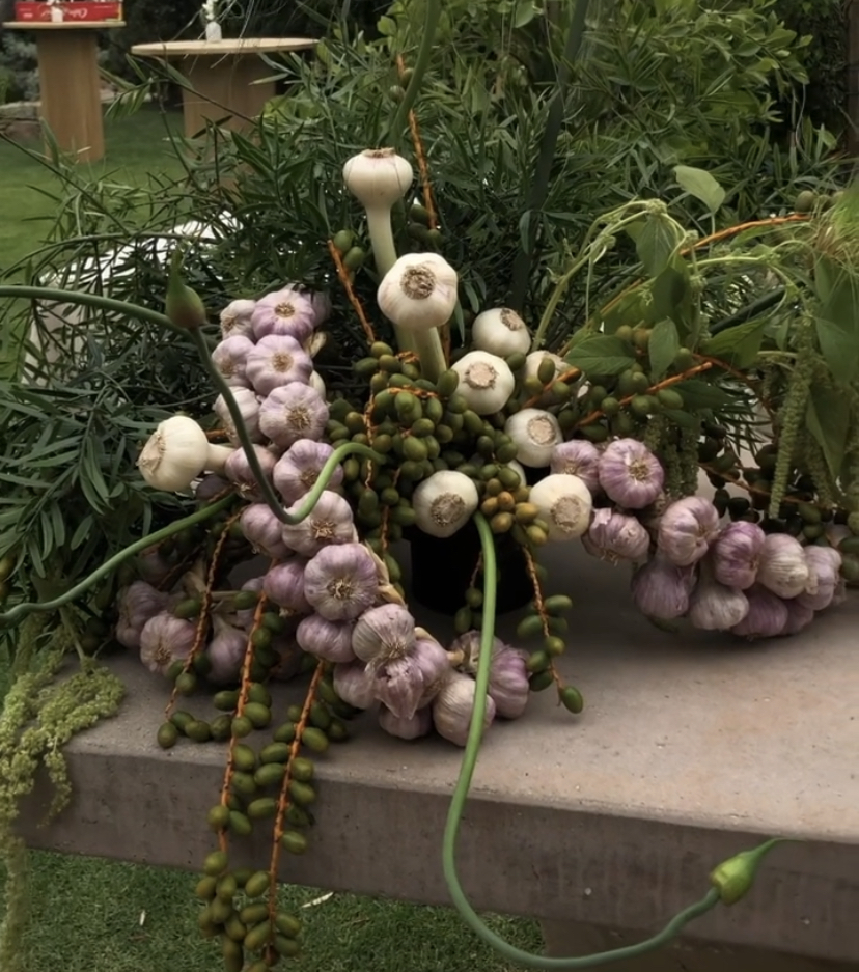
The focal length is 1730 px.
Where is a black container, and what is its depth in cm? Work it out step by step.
Position in the image: (459, 568)
Edge pixels: (412, 563), (530, 579)
Span in pixels = √((530 − 412)² + (579 − 563)²) = 119 px
Physical span ≈ 10.0 cm
Distance from the camera = focal length × physical span / span in pixels = 1730 × 10.0 / 119 = 145.4 cm
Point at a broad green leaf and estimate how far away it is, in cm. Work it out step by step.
Position in the image: (829, 424)
Edge pixels: (824, 388), (836, 477)
Span in pixels = √((836 − 824)² + (477 − 388)²) = 90 px
Physical span ≈ 7.0 cm
Distance from the camera = focal length × physical span / span in pixels = 1730 × 7.0 / 90 = 134.6 cm
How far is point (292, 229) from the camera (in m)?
1.414
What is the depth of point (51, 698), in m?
1.348
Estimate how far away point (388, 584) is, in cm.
124.9
